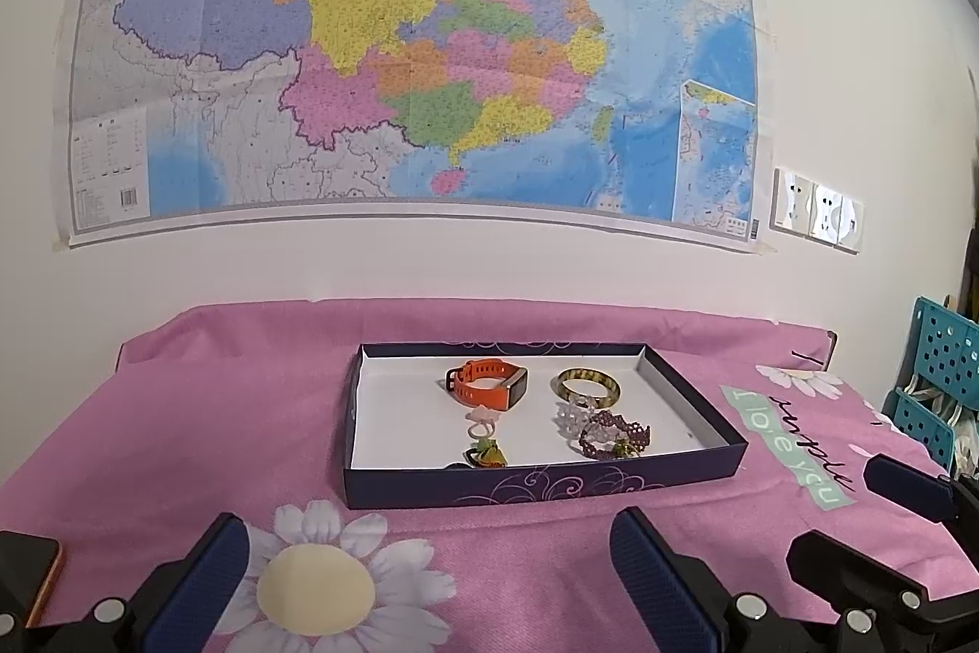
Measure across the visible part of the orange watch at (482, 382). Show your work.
Real span ≈ 7.1 cm
Edge pixels: (446, 376), (525, 389)
Span in pixels = √((525 - 446)² + (389 - 376)²) = 80 px
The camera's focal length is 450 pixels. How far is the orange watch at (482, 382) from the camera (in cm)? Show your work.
Depth = focal length × real span / span in pixels = 450 × 7.1 / 80 = 39.9 cm
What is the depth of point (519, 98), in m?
0.401
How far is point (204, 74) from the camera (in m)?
0.369
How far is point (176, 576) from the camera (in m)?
0.076
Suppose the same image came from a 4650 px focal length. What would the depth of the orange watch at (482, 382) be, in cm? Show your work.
Depth = focal length × real span / span in pixels = 4650 × 7.1 / 80 = 412.7 cm
